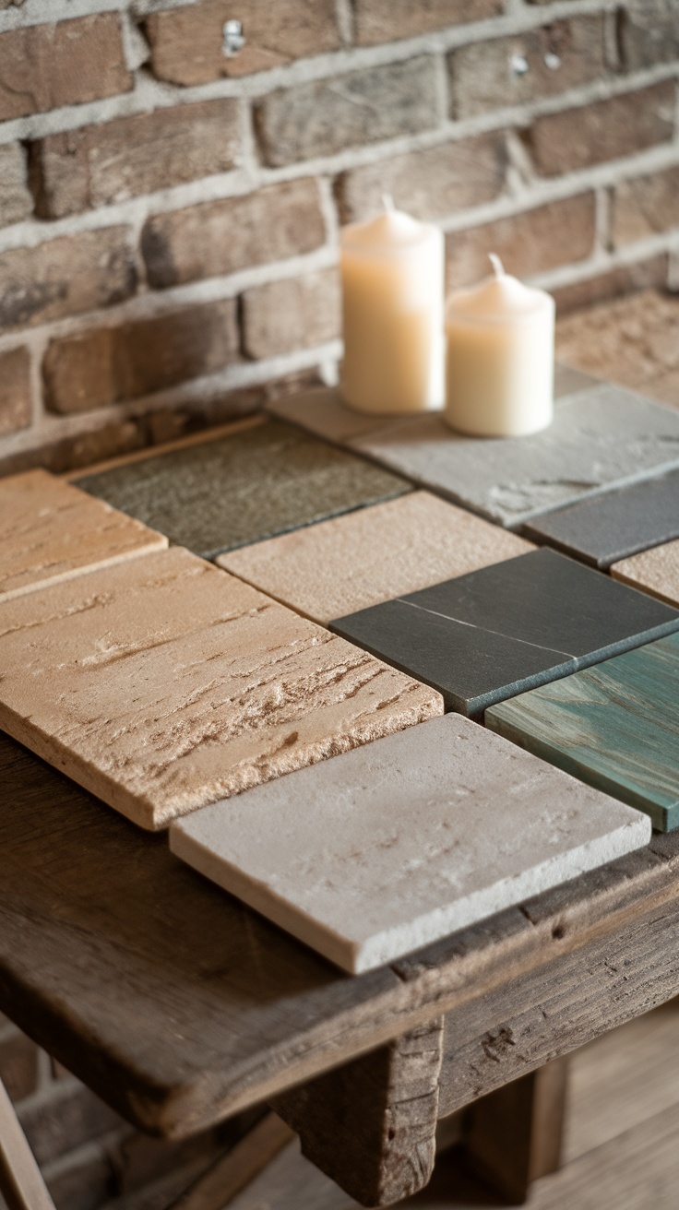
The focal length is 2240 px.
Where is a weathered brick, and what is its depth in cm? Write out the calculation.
Position in the image: (133, 156)
Edges: (34, 183), (237, 127)
Apparent size = √((237 - 34)² + (183 - 127)²) = 211 px
Real size ≈ 15.7 cm
Depth = focal length × real size / apparent size = 2240 × 15.7 / 211 = 166.7 cm
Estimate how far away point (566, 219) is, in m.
1.978
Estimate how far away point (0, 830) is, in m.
1.325
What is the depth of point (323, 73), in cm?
175.6
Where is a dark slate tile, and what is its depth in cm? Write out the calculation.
Position in the image: (243, 488)
Edges: (80, 485), (404, 480)
Apparent size = √((404 - 80)² + (485 - 480)²) = 324 px
Real size ≈ 23.9 cm
Depth = focal length × real size / apparent size = 2240 × 23.9 / 324 = 165.2 cm
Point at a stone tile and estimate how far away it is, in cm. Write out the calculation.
Position in the image: (407, 838)
Edges: (185, 860), (639, 813)
Apparent size = √((639 - 185)² + (860 - 813)²) = 456 px
Real size ≈ 25.6 cm
Depth = focal length × real size / apparent size = 2240 × 25.6 / 456 = 125.8 cm
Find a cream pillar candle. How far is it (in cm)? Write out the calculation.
Position in the image: (394, 314)
Edges: (387, 198), (394, 411)
Apparent size = √((394 - 387)² + (411 - 198)²) = 213 px
Real size ≈ 16.1 cm
Depth = focal length × real size / apparent size = 2240 × 16.1 / 213 = 169.3 cm
